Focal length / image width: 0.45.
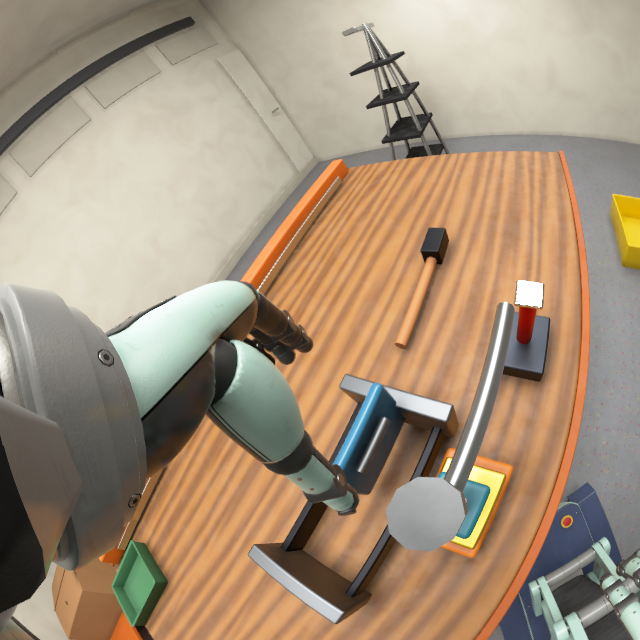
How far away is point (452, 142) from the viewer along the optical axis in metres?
2.550

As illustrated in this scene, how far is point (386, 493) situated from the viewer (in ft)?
1.475

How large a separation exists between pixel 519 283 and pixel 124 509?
471mm

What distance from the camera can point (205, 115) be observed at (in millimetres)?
2519

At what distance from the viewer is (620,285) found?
3.258 feet

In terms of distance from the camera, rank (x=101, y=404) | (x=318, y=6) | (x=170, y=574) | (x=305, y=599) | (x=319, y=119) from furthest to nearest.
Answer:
1. (x=319, y=119)
2. (x=318, y=6)
3. (x=170, y=574)
4. (x=305, y=599)
5. (x=101, y=404)

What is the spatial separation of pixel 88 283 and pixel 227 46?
3288 mm

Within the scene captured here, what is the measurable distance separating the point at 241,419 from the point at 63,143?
3101mm

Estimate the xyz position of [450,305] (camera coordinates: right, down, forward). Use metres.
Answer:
(0.291, -0.032, 0.603)

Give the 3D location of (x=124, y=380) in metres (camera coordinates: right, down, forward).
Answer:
(-0.041, 0.013, 0.051)

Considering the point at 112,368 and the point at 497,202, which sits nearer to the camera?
the point at 112,368

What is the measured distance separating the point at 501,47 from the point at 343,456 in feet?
10.770

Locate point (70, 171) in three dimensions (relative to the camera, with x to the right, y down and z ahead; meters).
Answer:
(-2.211, -1.316, 1.655)

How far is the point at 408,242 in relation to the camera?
0.781 meters

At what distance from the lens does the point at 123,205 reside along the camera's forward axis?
7.030 ft

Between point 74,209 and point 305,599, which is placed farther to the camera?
point 74,209

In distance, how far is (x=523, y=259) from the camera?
559 millimetres

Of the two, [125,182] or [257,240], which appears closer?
[125,182]

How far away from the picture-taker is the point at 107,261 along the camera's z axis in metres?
2.136

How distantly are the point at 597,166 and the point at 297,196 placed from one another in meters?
3.373

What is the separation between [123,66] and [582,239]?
3694 millimetres

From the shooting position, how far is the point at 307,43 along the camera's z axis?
7.284ft

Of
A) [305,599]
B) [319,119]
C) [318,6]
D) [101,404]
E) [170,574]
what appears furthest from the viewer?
[319,119]
